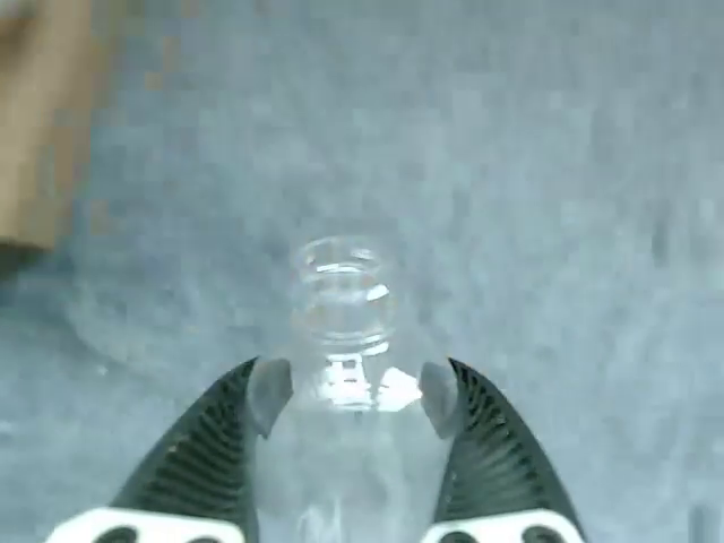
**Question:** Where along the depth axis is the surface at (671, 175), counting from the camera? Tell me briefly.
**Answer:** Around 210 millimeters.

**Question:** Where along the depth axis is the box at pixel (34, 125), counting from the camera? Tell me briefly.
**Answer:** Around 168 millimeters.

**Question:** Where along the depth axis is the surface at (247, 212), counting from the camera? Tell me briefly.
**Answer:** Around 176 millimeters.

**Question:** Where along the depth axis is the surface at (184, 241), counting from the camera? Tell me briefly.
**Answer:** Around 171 millimeters.

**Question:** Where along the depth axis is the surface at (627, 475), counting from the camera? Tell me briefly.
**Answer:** Around 191 millimeters.

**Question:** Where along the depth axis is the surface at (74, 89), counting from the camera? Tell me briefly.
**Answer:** Around 172 millimeters.

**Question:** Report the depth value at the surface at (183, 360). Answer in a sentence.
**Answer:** Its depth is about 167 millimeters.

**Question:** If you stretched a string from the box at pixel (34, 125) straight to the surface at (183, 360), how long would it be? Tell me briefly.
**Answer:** Best guess: 92 millimeters.

